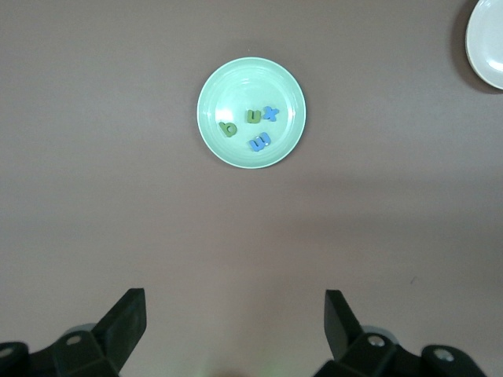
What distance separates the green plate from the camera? roughly 563 mm
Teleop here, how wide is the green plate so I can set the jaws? roughly 200 mm
